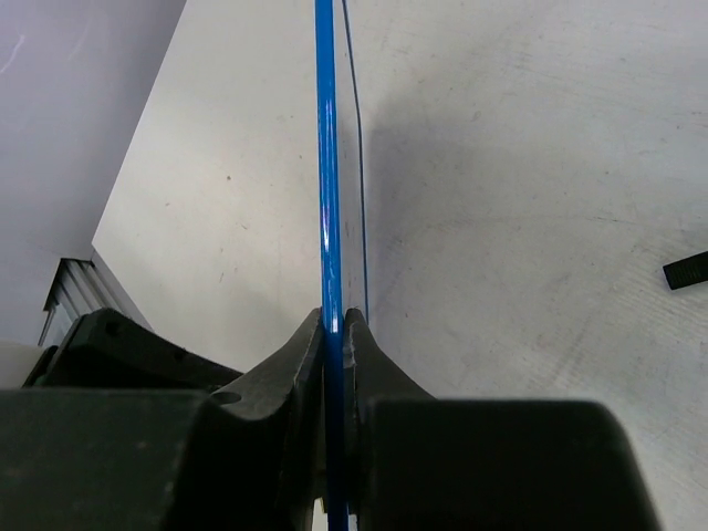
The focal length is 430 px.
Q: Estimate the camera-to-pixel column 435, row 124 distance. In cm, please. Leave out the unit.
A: 32.9
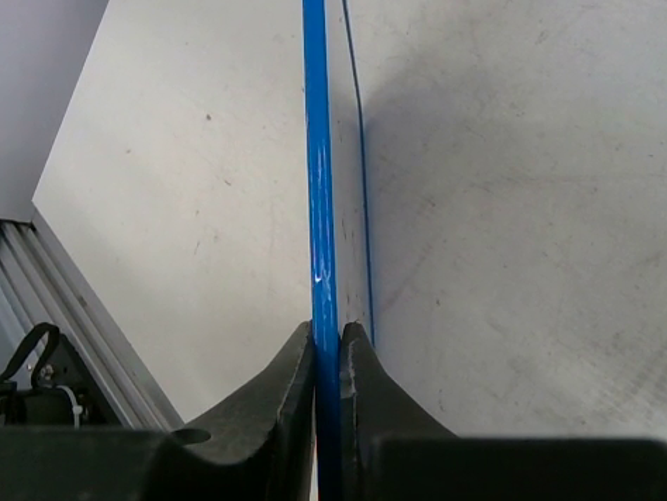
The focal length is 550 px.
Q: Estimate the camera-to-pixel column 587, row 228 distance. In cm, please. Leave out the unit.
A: 26.1
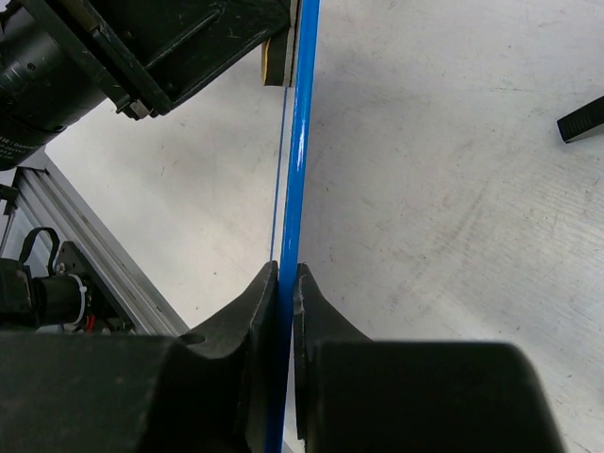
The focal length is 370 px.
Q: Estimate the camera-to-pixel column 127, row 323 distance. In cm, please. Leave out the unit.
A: 44.8
